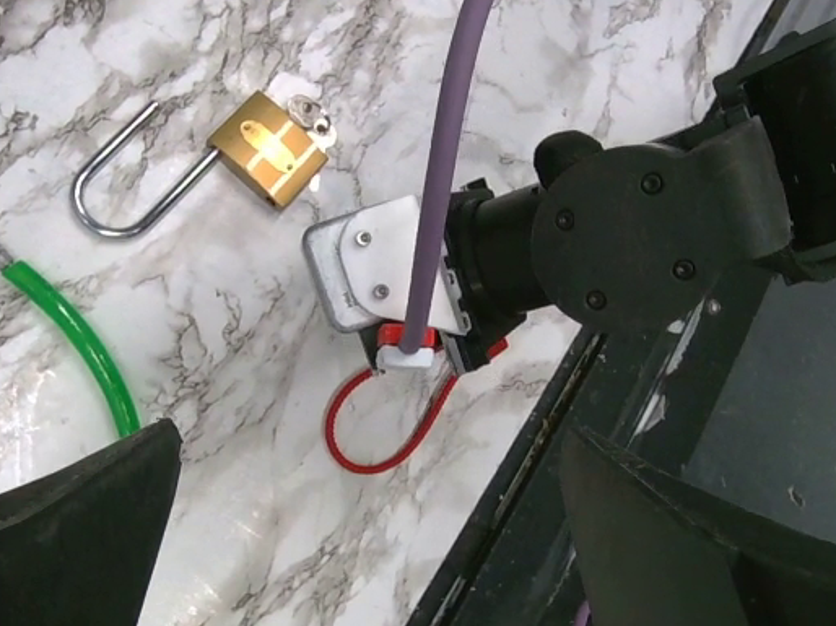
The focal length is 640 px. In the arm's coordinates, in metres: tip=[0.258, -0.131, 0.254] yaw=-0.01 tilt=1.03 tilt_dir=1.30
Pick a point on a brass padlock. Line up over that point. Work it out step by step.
Brass padlock: at (264, 145)
Spot straight below the gripper: (219, 433)
Error right in the image ≈ 0.017 m
Error up in the image ≈ 0.166 m
Image right, in the arm's axes = (cos(yaw), sin(yaw)) = (cos(-0.01), sin(-0.01)) = (1.000, -0.010)
Image up, in the arm's axes = (-sin(yaw), cos(yaw)) = (0.010, 1.000)
Move = error right * image right + error up * image up = 0.017 * (1.000, -0.010) + 0.166 * (0.010, 1.000) = (0.019, 0.166) m
Goal = tip + move = (0.258, -0.131) + (0.019, 0.166) = (0.277, 0.035) m
Length of the move = sqrt(0.019^2 + 0.166^2) = 0.167 m
Already lined up (within 0.02 m)? 0.167 >= 0.02, so no
